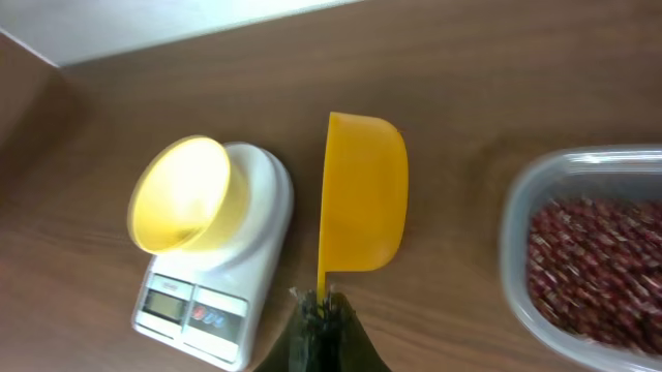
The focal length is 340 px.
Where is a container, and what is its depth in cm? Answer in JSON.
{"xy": [594, 172], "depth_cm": 19.5}
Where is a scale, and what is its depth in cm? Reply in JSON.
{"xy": [205, 287], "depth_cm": 33.3}
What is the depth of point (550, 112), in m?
0.293
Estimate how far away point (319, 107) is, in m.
0.415
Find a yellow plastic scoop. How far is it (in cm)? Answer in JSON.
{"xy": [366, 174], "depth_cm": 11.2}
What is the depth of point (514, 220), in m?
0.197
